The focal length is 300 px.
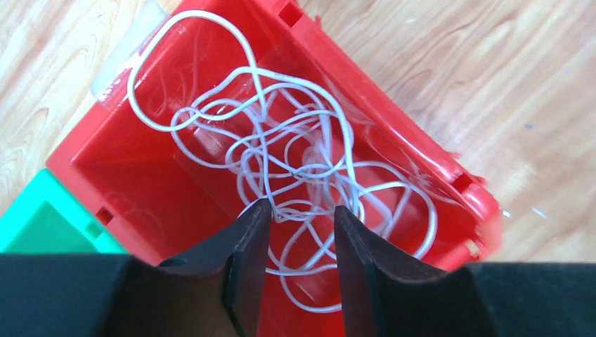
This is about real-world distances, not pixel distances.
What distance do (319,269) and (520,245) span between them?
0.125 metres

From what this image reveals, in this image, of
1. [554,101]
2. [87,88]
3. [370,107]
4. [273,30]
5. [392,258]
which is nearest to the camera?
[392,258]

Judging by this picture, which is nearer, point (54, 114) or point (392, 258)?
point (392, 258)

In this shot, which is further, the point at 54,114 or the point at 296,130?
the point at 54,114

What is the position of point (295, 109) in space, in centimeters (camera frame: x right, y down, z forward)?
(-0.5, -3.7, 18.1)

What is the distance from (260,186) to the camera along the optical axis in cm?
18.7

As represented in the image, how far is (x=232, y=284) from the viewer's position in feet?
0.233

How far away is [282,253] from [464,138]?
0.433 feet

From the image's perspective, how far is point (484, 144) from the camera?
7.14 inches

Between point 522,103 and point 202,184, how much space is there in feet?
0.649

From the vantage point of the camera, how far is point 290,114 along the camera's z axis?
182mm

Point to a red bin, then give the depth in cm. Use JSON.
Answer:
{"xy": [140, 182], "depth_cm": 14.8}

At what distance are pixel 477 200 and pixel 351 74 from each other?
0.066 metres

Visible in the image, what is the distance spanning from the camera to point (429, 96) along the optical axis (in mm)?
182

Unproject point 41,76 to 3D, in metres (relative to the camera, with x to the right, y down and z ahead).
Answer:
(-0.182, -0.066, 0.209)

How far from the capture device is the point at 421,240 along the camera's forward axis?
161 mm

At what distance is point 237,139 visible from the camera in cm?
18.7

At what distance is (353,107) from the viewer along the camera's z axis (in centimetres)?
12.1
